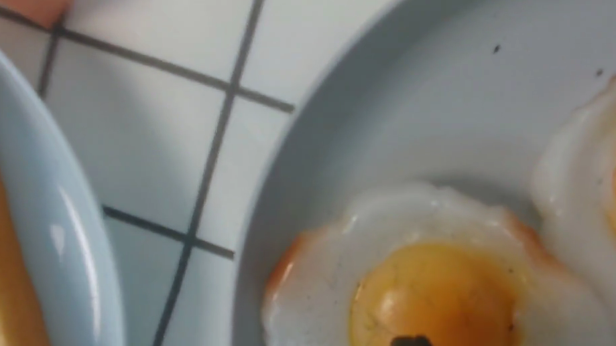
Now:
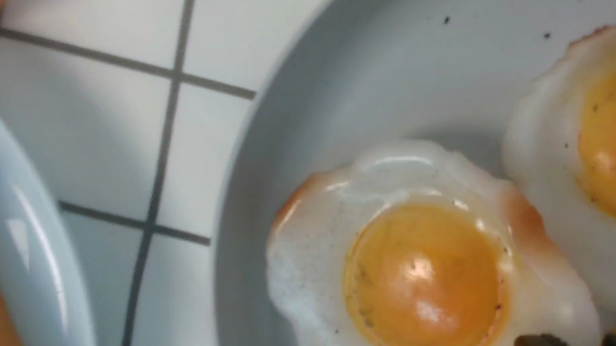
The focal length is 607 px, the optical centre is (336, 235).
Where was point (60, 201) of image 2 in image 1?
[105, 206]
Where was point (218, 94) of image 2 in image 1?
[269, 112]
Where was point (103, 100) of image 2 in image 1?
[155, 110]
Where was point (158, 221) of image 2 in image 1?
[198, 234]
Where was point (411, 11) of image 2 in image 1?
[467, 44]
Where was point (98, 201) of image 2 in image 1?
[141, 209]
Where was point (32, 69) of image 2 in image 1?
[88, 75]
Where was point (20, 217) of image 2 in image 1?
[63, 222]
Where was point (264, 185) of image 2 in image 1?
[309, 204]
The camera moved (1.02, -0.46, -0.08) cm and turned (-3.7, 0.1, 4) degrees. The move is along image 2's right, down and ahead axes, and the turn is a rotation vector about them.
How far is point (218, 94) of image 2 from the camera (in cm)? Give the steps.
Match in image 1: (269, 112)
Lens distortion: small
With the camera's turn undone = (269, 112) rotated by (3.7, -0.1, -4) degrees = (257, 76)
Parallax in x = 257 - 218 = 39 px
Pixels from centre = 257 - 336 = -79 px
Depth = (focal length * move right - pixels from centre * move ahead) / parallax = (607 * 1.02 - (-79) * (-0.08)) / 39 = (619.14 - 6.32) / 39 = 612.82 / 39 = 15.7 cm
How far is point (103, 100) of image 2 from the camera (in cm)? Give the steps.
Match in image 1: (155, 110)
Lens distortion: small
With the camera's turn undone = (155, 110) rotated by (3.7, -0.1, -4) degrees = (141, 82)
Parallax in x = 141 - 103 = 38 px
Pixels from centre = 141 - 336 = -195 px
Depth = (focal length * move right - pixels from centre * move ahead) / parallax = (607 * 1.02 - (-195) * (-0.08)) / 38 = (619.14 - 15.6) / 38 = 603.54 / 38 = 15.9 cm
